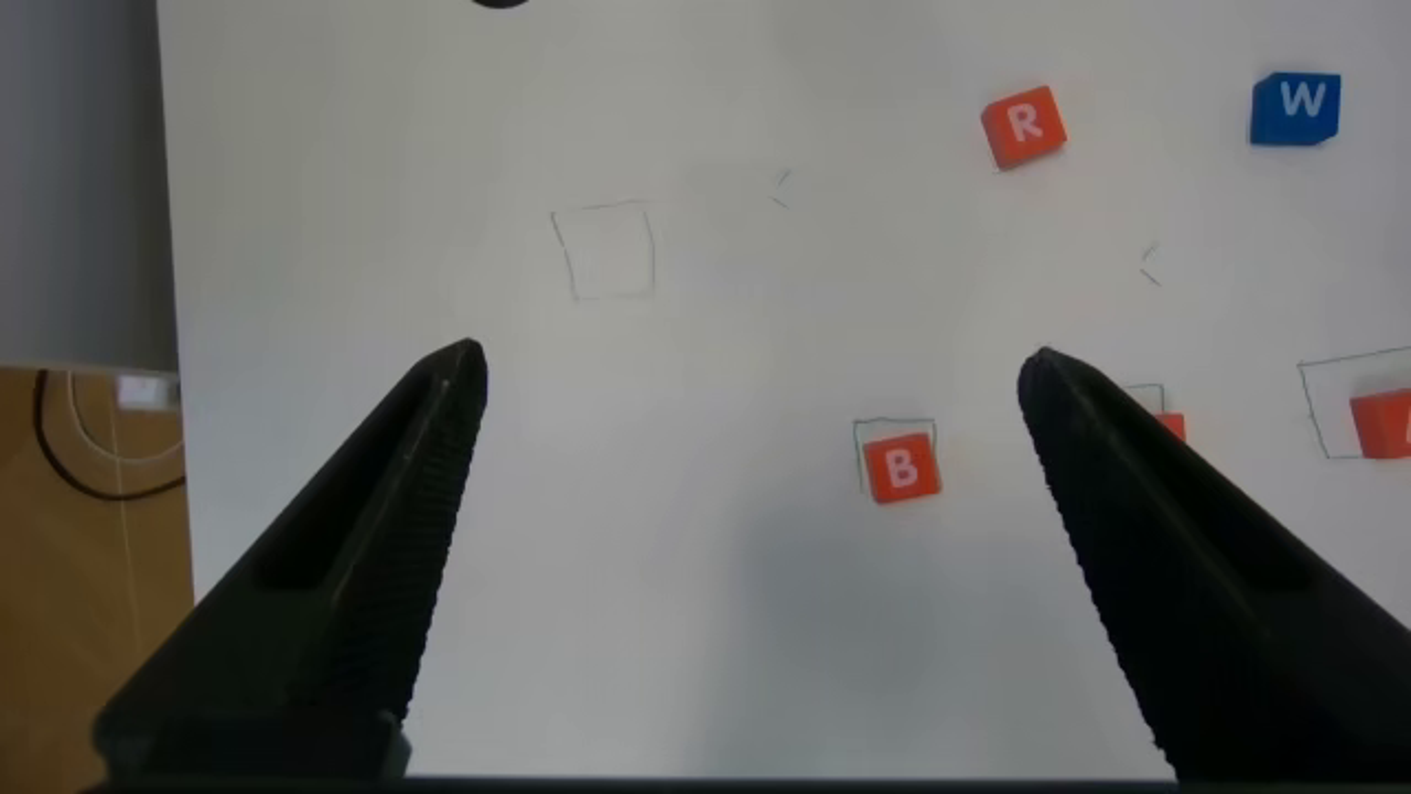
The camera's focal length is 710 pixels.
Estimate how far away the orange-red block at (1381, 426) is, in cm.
33.3
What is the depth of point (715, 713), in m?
0.355
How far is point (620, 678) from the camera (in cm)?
36.0
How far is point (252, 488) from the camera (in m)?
0.377
